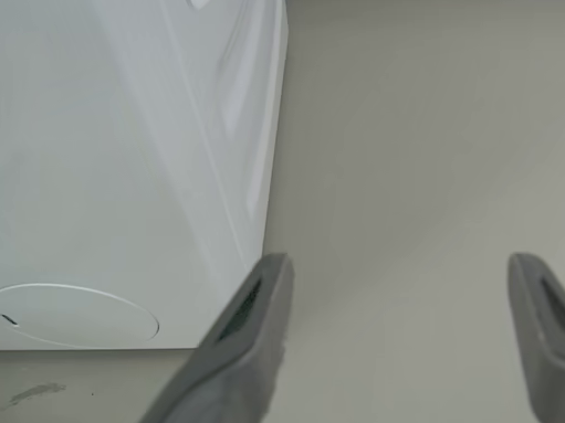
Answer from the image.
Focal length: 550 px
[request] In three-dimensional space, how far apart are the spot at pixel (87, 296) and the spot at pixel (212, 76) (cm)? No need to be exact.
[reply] It comes to 17 centimetres.
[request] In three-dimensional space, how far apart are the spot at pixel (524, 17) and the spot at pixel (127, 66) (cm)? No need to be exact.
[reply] It comes to 71 centimetres.
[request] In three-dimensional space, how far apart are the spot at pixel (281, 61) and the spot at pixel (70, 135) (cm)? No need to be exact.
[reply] It comes to 48 centimetres.
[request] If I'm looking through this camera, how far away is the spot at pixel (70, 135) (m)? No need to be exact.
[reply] About 0.28 metres.
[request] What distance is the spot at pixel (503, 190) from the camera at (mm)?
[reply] The camera is 575 millimetres from the spot at pixel (503, 190).
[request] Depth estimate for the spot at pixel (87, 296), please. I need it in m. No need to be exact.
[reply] Close to 0.41 metres.
